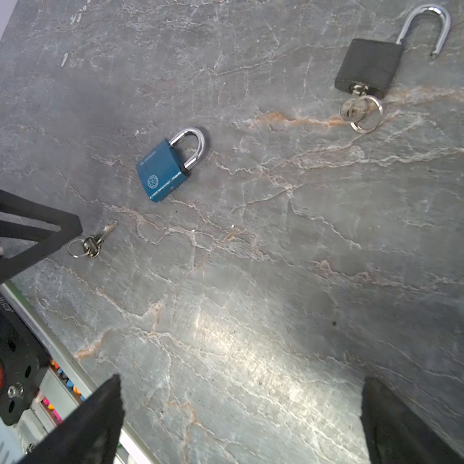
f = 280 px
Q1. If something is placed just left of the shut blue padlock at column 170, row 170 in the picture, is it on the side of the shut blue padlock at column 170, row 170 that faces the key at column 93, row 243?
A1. Yes

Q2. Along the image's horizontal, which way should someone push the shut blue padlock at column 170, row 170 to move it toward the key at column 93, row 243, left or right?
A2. Left

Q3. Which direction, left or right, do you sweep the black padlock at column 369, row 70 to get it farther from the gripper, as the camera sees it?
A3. Right

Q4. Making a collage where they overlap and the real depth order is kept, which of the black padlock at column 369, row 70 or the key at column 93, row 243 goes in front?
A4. The black padlock

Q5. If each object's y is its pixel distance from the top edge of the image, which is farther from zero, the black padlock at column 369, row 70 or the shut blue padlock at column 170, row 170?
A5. The shut blue padlock

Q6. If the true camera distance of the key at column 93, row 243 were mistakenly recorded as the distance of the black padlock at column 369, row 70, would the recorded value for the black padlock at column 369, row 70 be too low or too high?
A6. Too high

